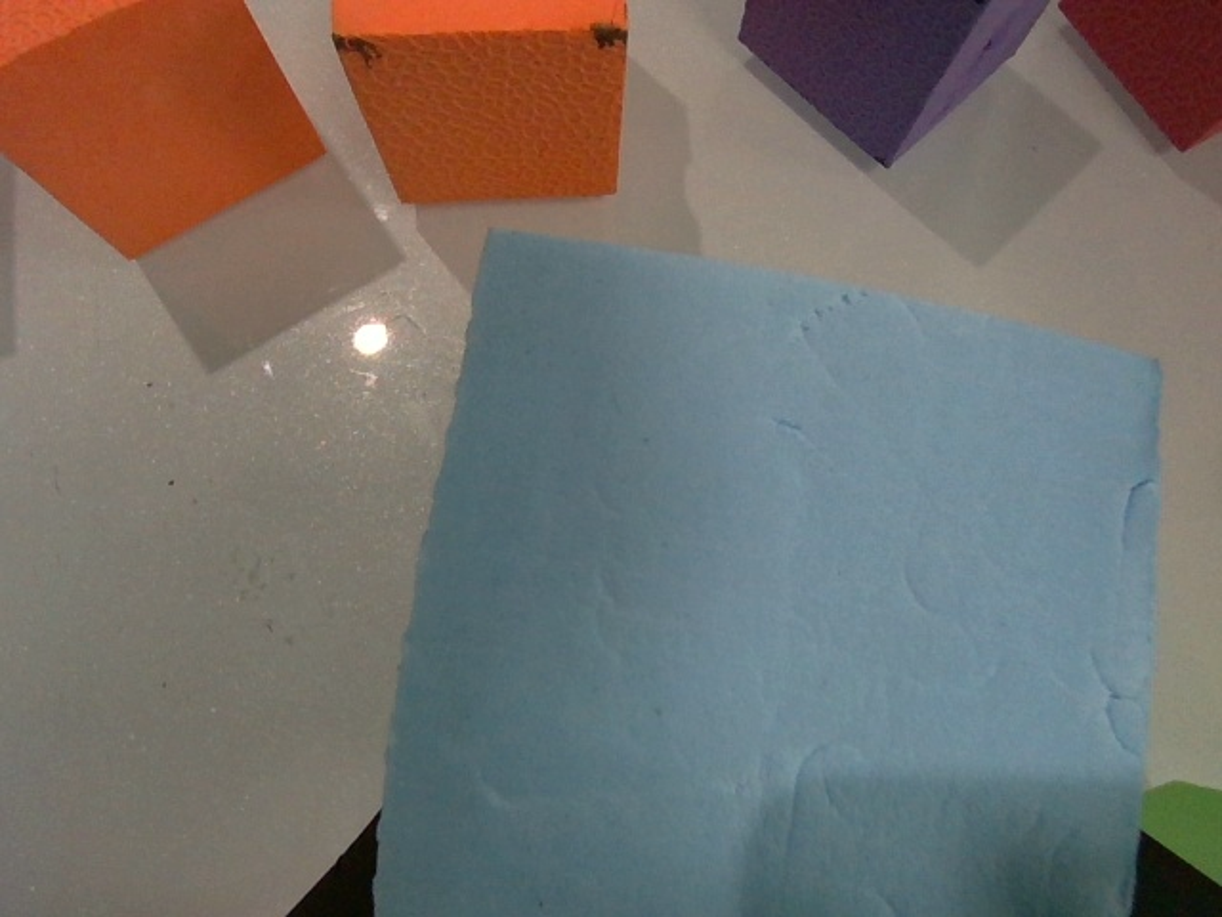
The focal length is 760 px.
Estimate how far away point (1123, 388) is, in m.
0.07
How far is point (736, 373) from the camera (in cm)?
6.7
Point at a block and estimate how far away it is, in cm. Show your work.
Location: (489, 100)
Edge pixels: (358, 101), (621, 101)
Apparent span = 621 - 358 = 263 px
True span ≈ 5.8 cm
Depth = focal length · true span / apparent span = 760 · 5.8 / 263 = 16.8 cm
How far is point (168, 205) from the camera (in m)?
0.19
